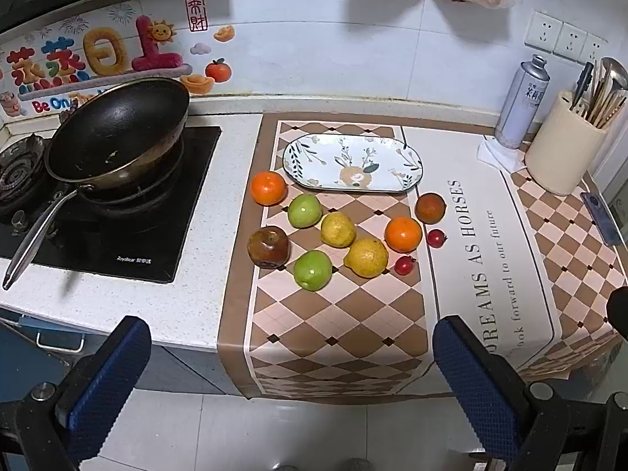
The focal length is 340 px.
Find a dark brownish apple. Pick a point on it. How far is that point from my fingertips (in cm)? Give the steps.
Where the fingertips would meet: at (290, 306), depth ≈ 13.1 cm
Dark brownish apple: at (269, 247), depth ≈ 51.9 cm
Ahead = object depth − fingertip depth = 51.9 − 13.1 = 38.8 cm
Right of the fingertips ≈ -3.2 cm
Down from the fingertips ≈ 1.1 cm
Total distance = √(ahead² + right² + down²) = √(38.8² + (-3.2)² + 1.1²) = 38.9 cm
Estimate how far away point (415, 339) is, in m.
0.466
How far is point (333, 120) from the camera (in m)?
0.791
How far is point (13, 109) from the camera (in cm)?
80.4
